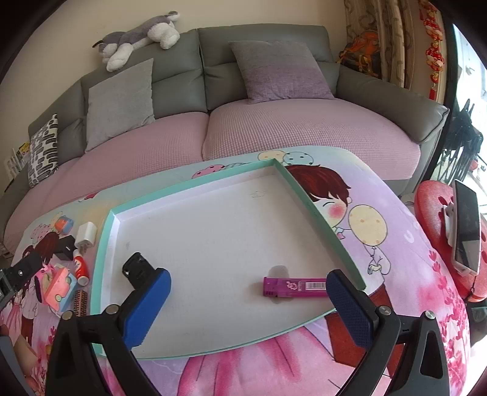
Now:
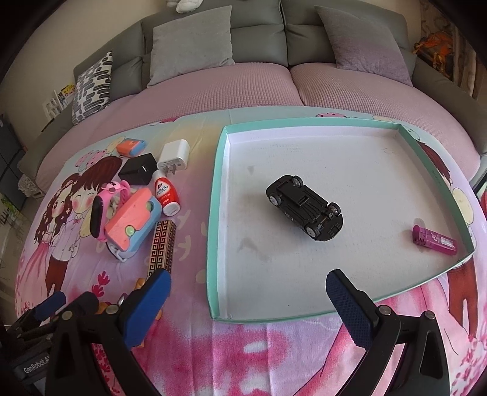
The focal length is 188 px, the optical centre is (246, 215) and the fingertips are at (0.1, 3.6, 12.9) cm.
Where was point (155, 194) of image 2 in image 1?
[73, 270]
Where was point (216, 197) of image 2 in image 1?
[99, 274]
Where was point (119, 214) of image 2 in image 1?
[50, 287]
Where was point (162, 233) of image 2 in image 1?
[77, 299]
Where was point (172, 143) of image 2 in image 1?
[83, 226]
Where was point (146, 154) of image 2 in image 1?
[68, 237]
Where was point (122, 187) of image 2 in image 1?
[49, 268]
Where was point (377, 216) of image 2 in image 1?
[220, 273]
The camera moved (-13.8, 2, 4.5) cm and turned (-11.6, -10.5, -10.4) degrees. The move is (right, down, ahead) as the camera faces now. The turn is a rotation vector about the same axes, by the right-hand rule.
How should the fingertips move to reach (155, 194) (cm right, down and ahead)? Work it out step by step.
Match in image 1: (73, 270)
Lens distortion: too large to triangulate
Depth by eye ~ 21.3 cm
Right of the camera ~ -11.3 cm
Down from the camera ~ -2.5 cm
Offset = (right, down, depth) - fingertips = (-11.3, -2.5, 21.3) - (0.1, 3.6, 12.9) = (-11.4, -6.1, 8.4) cm
Between the fingers? no
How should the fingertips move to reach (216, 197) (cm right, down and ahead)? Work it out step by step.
Match in image 1: (99, 274)
Lens distortion: too large to triangulate
Depth by eye ~ 18.1 cm
Right of the camera = (x - centre x) * depth / focal length = (216 - 246) * 18.1 / 188 = -2.9 cm
Down from the camera = (y - centre y) * depth / focal length = (197 - 215) * 18.1 / 188 = -1.7 cm
Offset = (right, down, depth) - fingertips = (-2.9, -1.7, 18.1) - (0.1, 3.6, 12.9) = (-3.0, -5.3, 5.2) cm
Between the fingers? no
